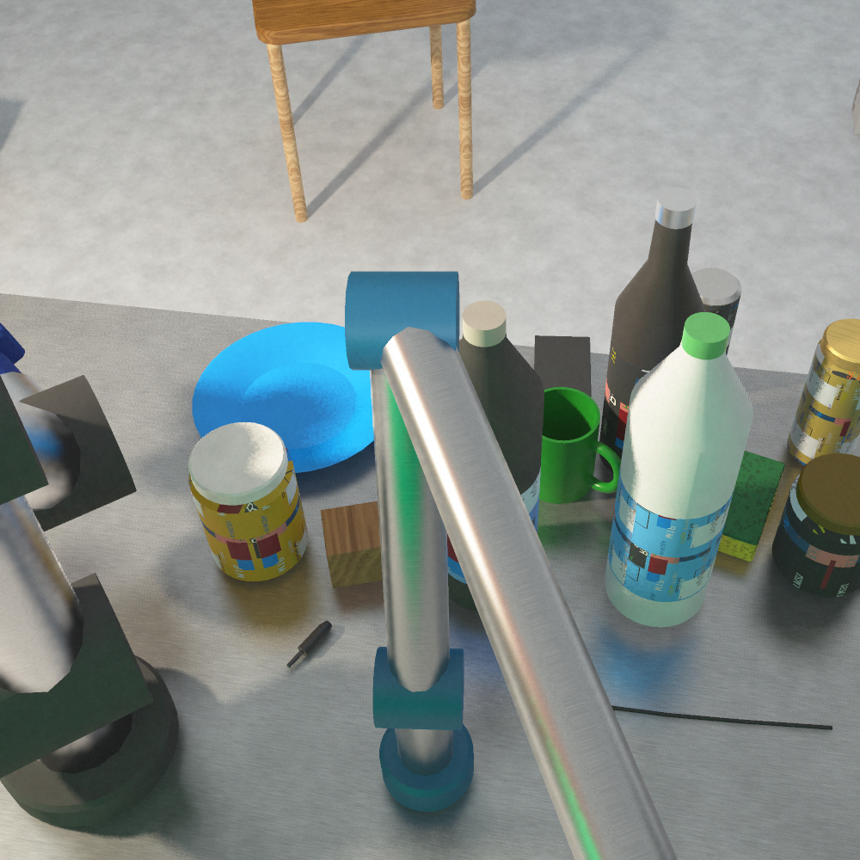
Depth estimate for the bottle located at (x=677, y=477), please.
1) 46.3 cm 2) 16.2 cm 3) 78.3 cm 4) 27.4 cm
3)
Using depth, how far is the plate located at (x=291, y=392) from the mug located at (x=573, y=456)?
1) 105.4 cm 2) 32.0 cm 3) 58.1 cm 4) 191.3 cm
2)
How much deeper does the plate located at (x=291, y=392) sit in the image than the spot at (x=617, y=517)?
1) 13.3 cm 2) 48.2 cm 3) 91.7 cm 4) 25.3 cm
4)
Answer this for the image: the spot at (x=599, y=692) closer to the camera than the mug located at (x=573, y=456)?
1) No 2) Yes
2)
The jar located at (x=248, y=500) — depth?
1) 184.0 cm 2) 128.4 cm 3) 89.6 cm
3)
